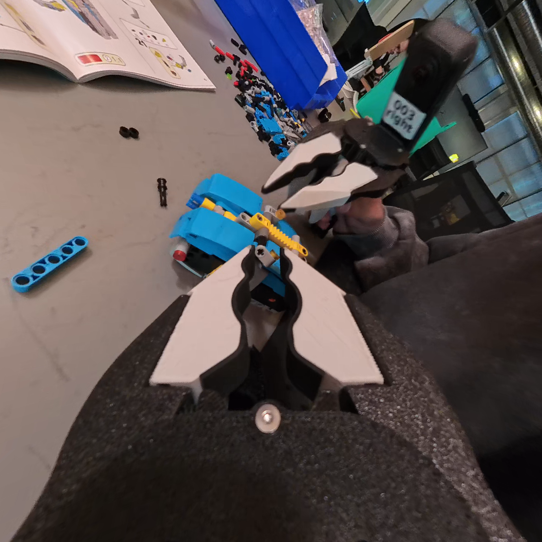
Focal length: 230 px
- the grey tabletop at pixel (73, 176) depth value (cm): 15.1
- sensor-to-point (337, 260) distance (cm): 33.3
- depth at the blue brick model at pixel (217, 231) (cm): 14.7
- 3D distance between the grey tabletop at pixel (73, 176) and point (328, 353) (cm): 19.1
